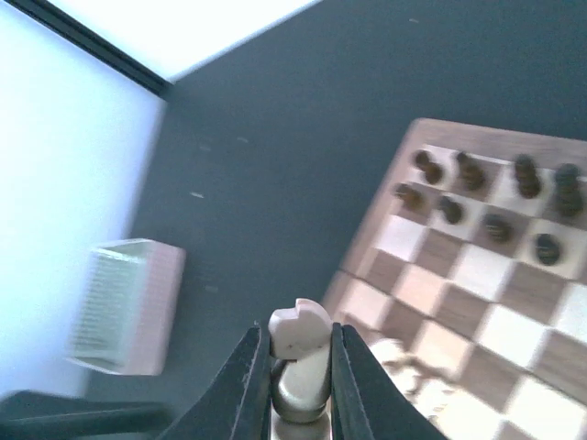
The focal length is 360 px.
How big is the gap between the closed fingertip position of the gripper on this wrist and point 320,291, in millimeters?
246

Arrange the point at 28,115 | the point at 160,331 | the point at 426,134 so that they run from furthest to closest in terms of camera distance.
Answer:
1. the point at 28,115
2. the point at 160,331
3. the point at 426,134

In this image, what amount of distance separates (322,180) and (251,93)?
219 millimetres

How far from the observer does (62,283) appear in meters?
0.62

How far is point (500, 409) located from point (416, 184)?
159 millimetres

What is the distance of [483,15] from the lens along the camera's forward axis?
32.0 cm

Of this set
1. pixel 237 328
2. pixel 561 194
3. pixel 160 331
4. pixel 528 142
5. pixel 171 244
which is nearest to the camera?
pixel 561 194

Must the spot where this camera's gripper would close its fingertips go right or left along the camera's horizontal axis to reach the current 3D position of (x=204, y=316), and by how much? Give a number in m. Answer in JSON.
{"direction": "left", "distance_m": 0.105}

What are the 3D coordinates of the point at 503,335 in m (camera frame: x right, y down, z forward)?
(0.129, 0.069, 0.215)

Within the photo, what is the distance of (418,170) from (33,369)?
66.6cm

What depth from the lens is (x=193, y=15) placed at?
58.9 cm

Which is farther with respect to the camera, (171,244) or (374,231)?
(171,244)

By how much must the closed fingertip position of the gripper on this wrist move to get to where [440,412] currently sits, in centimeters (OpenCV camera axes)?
(9.2, 8.7, 12.7)

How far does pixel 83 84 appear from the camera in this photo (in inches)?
26.25

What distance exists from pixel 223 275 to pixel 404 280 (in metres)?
0.24

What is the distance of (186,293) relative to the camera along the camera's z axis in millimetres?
470

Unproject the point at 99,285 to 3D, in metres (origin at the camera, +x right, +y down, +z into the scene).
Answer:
(-0.304, 0.103, 0.570)

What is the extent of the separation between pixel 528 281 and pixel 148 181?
1.972 ft

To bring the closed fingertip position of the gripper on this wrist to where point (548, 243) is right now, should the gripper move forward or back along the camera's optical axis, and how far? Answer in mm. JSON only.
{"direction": "forward", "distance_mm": 105}

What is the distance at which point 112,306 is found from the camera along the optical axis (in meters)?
0.58

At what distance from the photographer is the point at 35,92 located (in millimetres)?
607

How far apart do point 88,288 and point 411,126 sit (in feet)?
1.71

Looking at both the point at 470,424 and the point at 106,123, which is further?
the point at 106,123

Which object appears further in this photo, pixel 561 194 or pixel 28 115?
pixel 28 115

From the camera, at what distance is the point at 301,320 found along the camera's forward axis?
85mm

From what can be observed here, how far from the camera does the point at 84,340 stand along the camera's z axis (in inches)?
21.52

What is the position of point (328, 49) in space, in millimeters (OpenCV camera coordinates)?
(48, -213, 443)
